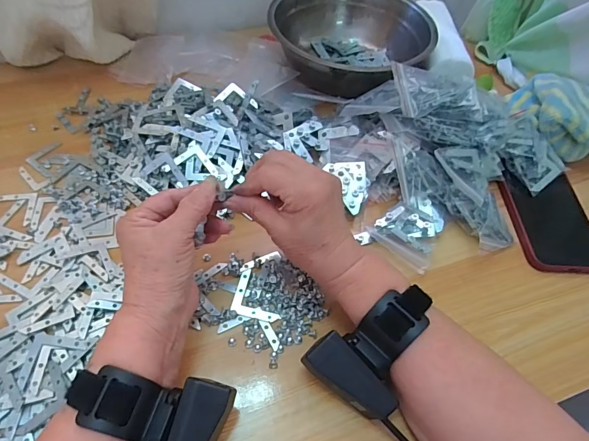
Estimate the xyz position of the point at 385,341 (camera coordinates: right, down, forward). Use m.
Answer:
(0.065, 0.088, 0.270)

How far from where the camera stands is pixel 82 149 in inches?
16.98

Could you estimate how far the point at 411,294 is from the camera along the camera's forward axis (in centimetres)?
29.0

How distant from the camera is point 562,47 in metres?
0.51

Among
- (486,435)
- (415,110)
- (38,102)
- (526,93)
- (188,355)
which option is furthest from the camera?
(526,93)

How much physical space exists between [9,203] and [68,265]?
11.4 cm

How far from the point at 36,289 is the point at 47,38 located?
1.254 feet

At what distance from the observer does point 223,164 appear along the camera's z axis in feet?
1.32

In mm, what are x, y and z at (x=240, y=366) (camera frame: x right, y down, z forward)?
(-44, 120, 298)

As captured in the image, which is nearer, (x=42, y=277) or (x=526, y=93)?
(x=42, y=277)

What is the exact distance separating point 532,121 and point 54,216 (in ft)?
1.79

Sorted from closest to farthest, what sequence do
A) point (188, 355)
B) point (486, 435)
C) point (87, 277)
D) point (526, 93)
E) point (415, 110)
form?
point (486, 435) < point (188, 355) < point (87, 277) < point (415, 110) < point (526, 93)

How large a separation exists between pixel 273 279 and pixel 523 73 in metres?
0.47

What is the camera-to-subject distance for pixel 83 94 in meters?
0.49

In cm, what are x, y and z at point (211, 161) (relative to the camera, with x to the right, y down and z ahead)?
(-8.7, -6.0, 39.7)

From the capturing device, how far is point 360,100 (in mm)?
443

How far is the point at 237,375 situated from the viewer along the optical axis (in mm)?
292

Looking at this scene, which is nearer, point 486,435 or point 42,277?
point 486,435

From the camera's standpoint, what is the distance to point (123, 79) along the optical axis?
514mm

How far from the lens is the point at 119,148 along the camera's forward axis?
42.8cm

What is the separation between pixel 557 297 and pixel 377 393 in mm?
221

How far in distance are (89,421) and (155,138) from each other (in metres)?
0.29

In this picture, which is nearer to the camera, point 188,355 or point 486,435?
point 486,435
